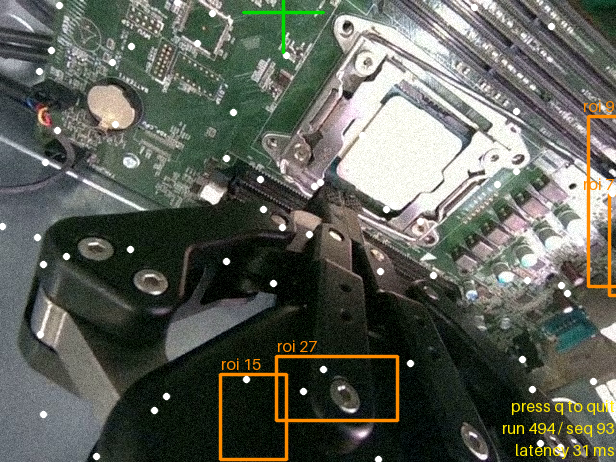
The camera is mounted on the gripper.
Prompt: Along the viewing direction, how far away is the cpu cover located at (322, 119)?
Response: around 15.8 cm

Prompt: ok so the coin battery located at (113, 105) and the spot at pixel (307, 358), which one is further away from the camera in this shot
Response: the coin battery located at (113, 105)

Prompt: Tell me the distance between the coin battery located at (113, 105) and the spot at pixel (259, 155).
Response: around 6.5 cm

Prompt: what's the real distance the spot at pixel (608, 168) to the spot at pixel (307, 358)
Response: around 16.7 cm

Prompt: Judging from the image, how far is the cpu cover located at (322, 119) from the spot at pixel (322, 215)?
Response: around 4.5 cm

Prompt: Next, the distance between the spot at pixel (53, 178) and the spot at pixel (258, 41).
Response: around 10.5 cm

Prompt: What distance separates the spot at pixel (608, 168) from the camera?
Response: around 16.2 cm

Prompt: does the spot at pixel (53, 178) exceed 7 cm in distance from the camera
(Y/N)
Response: Y

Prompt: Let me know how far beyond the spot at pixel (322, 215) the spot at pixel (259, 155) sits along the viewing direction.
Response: around 3.7 cm

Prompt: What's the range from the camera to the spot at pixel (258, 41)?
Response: around 14.7 cm

